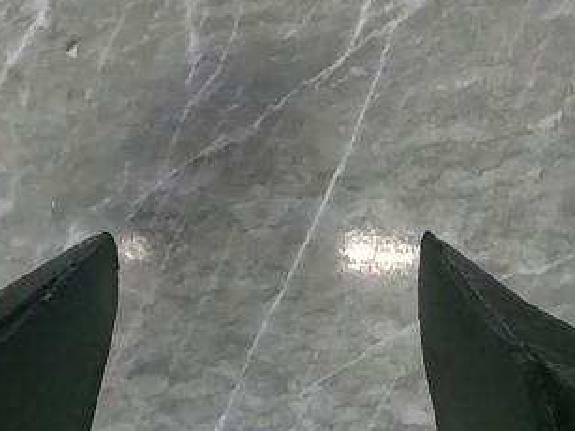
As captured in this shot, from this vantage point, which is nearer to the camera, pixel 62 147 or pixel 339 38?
pixel 339 38

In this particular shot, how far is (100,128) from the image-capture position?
1.530 feet

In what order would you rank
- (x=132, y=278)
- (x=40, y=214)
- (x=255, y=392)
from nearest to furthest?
(x=255, y=392) → (x=132, y=278) → (x=40, y=214)

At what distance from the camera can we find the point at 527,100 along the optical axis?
36.8 cm

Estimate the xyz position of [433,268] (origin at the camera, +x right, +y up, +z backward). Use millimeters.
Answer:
(27, -10, -136)

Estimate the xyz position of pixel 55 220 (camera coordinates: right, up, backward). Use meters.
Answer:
(-0.147, -0.003, -0.468)

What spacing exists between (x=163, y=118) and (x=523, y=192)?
216mm

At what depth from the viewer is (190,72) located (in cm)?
44.8

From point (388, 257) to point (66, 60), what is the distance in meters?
0.259

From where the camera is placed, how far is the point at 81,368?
12.8cm

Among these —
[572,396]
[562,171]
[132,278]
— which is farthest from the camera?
[132,278]

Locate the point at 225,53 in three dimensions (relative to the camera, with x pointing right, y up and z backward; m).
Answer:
(-0.037, 0.098, -0.441)

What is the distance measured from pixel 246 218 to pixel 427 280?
0.281 metres

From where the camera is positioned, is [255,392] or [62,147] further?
[62,147]

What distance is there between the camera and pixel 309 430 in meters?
0.383

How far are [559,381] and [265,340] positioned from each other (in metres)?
0.327

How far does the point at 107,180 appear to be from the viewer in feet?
1.500

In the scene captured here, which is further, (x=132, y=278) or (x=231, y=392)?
(x=132, y=278)

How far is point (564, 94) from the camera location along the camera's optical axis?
361mm

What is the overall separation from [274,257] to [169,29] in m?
0.165

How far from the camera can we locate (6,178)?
1.604ft

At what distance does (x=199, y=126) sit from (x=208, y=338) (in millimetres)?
124

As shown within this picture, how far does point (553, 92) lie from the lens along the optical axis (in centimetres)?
36.4
